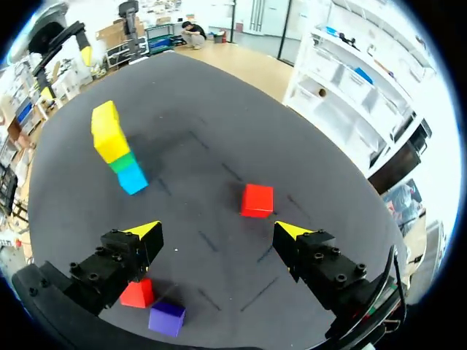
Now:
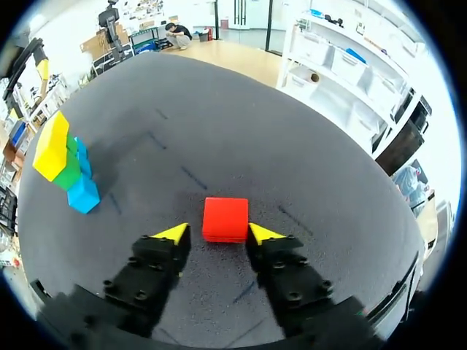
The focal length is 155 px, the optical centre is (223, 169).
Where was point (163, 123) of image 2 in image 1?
[202, 126]
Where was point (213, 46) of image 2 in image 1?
[226, 49]
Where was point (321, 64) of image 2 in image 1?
[329, 80]
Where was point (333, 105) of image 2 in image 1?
[337, 120]
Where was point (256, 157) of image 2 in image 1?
[275, 162]
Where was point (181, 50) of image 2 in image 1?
[195, 50]
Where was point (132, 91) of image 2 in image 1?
[165, 91]
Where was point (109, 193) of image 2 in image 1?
[157, 178]
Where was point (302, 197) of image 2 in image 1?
[305, 194]
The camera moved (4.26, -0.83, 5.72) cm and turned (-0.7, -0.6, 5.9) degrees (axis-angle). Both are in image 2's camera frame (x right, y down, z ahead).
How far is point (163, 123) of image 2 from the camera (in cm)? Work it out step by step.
In image 1: (202, 126)
Lens distortion: too large to triangulate
Depth ≈ 19.4 cm
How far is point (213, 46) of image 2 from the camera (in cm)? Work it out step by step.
In image 1: (226, 49)
Lens distortion: too large to triangulate
Depth ≈ 267.4 cm
